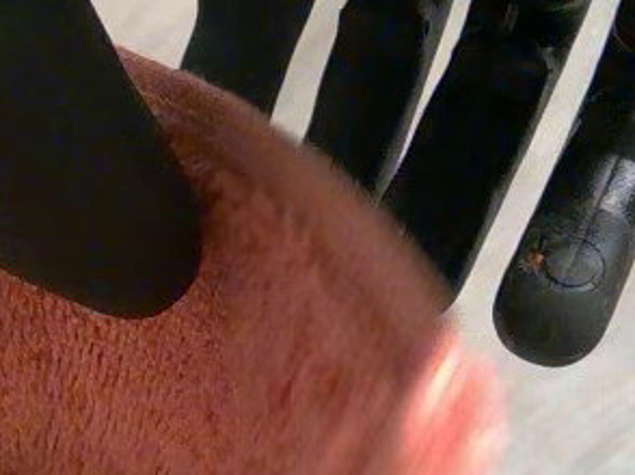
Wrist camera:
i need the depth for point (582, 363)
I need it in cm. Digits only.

62.0

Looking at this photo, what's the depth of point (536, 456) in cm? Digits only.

62.1

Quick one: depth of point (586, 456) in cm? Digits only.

61.3

